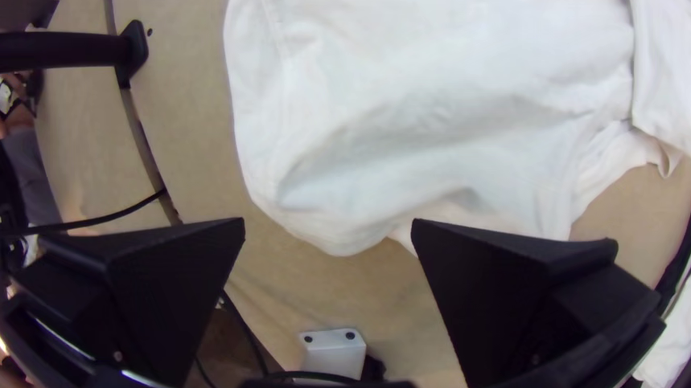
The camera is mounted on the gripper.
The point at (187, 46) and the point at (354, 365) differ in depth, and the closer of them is the point at (187, 46).
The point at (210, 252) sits 80 mm from the camera.
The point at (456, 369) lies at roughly 213 mm from the camera.
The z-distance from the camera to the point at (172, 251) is 61 mm.
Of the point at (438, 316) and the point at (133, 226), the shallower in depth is the point at (438, 316).
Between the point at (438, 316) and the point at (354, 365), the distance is 76 mm.
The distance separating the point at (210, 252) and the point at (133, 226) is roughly 237 mm.
